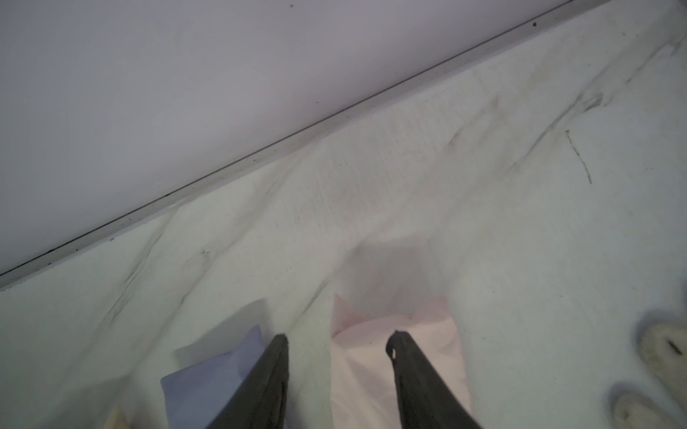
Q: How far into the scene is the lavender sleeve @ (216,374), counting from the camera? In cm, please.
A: 16.0 cm
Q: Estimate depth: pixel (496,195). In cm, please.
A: 17.0 cm
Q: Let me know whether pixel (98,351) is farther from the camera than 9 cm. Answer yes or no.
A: yes
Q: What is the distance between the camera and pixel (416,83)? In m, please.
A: 0.205 m
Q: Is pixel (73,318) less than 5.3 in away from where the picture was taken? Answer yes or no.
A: no
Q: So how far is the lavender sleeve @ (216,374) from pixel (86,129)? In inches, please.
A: 7.1 in
